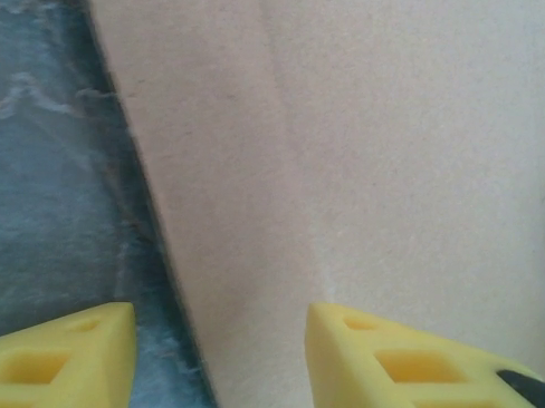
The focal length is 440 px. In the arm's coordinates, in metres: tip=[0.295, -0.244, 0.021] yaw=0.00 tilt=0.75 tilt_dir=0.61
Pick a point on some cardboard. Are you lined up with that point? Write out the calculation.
Cardboard: at (340, 90)
Going straight down, the gripper lands at: (190, 307)
Offset right in the picture ≈ 0.053 m
Offset up in the picture ≈ 0.053 m
Picture right, in the arm's axes = (cos(yaw), sin(yaw)) = (cos(0.00), sin(0.00)) = (1.000, 0.000)
Picture up, in the arm's axes = (-sin(yaw), cos(yaw)) = (0.000, 1.000)
Move = offset right * picture right + offset up * picture up = 0.053 * (1.000, 0.000) + 0.053 * (0.000, 1.000) = (0.053, 0.053) m
Goal = tip + move = (0.295, -0.244) + (0.053, 0.053) = (0.348, -0.191) m
Length of the move = sqrt(0.053^2 + 0.053^2) = 0.075 m
Lined up (within 0.02 m)? 0.075 >= 0.02, so no
